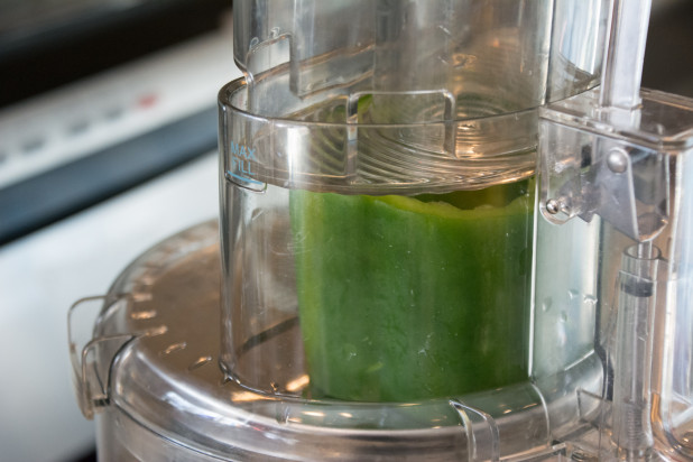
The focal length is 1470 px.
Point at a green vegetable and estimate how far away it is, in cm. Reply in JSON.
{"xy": [414, 290], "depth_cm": 46.6}
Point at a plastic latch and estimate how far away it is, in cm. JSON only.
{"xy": [610, 163], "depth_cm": 43.5}
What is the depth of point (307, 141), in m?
0.46
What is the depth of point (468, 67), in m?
0.47
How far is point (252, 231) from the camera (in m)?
0.48
